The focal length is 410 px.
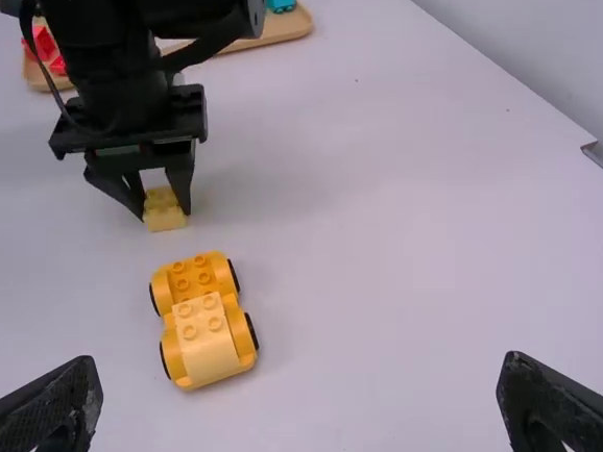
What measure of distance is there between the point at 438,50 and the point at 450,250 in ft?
1.060

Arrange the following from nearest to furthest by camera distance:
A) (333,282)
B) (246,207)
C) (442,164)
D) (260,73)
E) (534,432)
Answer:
(534,432) → (333,282) → (246,207) → (442,164) → (260,73)

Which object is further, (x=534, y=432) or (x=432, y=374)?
(x=432, y=374)

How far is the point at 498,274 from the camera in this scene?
1.055 ft

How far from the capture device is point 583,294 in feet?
1.018

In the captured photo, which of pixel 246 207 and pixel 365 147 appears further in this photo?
pixel 365 147

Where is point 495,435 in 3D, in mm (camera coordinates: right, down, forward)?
(119, 129, 249)

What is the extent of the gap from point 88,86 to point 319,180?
0.207 m

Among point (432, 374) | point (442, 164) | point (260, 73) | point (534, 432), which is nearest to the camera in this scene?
point (534, 432)

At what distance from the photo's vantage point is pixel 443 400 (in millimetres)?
262

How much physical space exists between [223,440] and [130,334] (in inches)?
4.01

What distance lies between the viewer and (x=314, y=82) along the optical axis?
0.489 metres

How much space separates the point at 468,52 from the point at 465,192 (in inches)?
10.14

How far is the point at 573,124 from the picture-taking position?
44.1 cm

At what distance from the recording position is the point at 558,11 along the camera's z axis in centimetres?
45.0

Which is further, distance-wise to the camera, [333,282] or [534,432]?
[333,282]

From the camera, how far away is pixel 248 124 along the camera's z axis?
44.0 centimetres

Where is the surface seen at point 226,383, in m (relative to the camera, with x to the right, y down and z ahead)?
(-0.050, 0.105, 0.270)

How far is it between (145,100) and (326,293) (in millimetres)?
185

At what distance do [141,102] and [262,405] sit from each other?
21.0cm

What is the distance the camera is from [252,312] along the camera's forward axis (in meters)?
0.302

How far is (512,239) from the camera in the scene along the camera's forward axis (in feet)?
1.125

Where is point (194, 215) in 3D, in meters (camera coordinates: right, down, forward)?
(-0.095, -0.010, 0.362)
